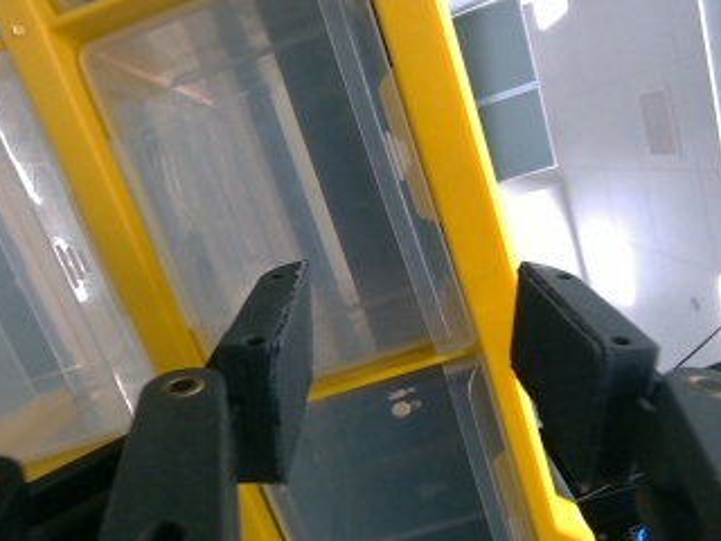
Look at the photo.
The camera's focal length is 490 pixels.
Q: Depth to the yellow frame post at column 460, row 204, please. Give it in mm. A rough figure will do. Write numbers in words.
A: One hundred thirty-two millimetres
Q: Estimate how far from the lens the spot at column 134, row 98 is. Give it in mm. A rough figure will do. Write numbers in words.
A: One hundred thirty-eight millimetres
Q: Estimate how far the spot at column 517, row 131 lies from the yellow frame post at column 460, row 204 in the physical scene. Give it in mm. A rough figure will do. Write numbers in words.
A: Two thousand one hundred sixty millimetres
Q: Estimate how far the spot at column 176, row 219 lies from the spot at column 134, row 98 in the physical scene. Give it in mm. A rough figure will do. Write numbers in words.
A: Thirty-five millimetres
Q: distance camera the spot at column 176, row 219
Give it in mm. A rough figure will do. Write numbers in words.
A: One hundred forty-five millimetres
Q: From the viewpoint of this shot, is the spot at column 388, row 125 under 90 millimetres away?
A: No
